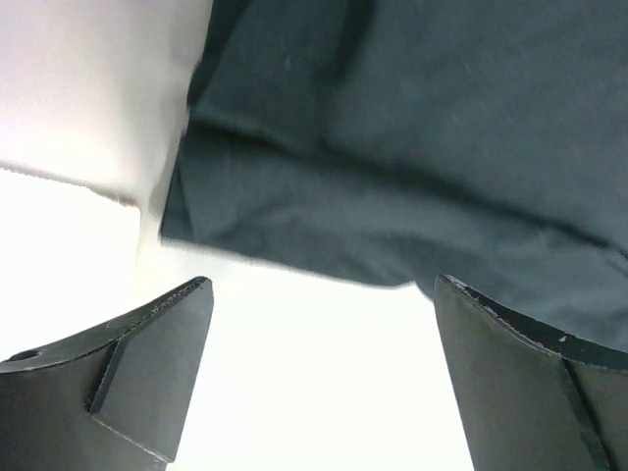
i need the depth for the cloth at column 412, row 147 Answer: 19.1 centimetres
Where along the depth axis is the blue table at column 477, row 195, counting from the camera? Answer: No blue table in view, so I can't say.
